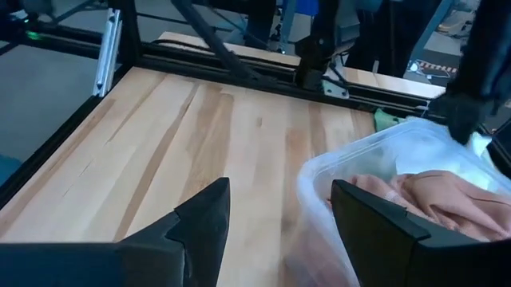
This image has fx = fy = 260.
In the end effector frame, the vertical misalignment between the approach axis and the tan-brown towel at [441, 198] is 62 millimeters down.
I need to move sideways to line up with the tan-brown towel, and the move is 145 millimeters to the right.
